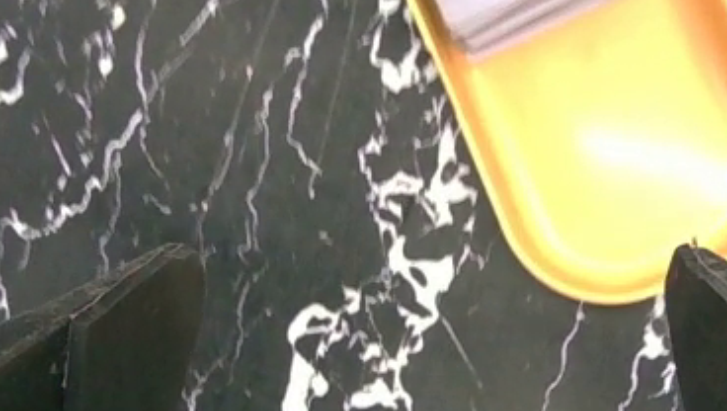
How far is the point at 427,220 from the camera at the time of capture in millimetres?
341

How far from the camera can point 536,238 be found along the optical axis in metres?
0.316

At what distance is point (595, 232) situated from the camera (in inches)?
12.38

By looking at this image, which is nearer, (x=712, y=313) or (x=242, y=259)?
(x=712, y=313)

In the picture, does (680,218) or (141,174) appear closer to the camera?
(680,218)

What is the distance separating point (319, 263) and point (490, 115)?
0.092m

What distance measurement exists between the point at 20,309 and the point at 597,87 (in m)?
0.266

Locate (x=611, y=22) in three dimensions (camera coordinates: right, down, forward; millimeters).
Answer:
(95, -70, 316)

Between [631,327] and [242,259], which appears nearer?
[631,327]

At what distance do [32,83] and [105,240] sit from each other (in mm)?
81

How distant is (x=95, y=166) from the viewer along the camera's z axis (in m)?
0.390

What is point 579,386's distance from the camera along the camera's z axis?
319 millimetres

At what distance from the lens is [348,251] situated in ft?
1.151

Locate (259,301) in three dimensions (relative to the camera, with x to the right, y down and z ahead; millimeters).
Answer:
(-41, 39, 362)

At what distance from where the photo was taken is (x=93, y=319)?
112 mm

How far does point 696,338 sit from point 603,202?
194 mm

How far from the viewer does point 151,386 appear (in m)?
0.130
